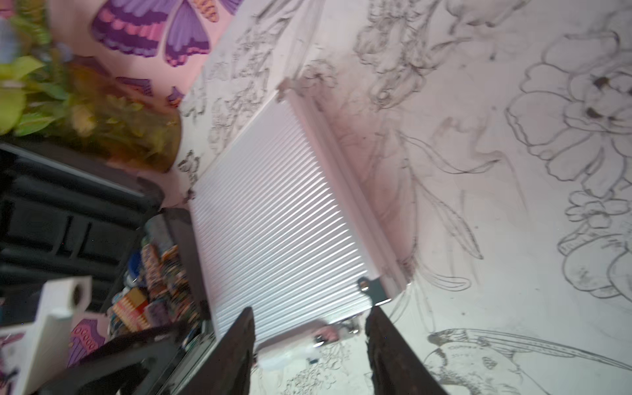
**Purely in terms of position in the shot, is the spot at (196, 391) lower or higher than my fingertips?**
Lower.

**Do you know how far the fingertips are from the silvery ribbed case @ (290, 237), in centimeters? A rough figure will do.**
About 10 centimeters.

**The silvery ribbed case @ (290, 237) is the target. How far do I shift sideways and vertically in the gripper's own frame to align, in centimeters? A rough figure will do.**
2 centimeters left / 3 centimeters down.

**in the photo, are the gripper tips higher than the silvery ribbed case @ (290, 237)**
No.

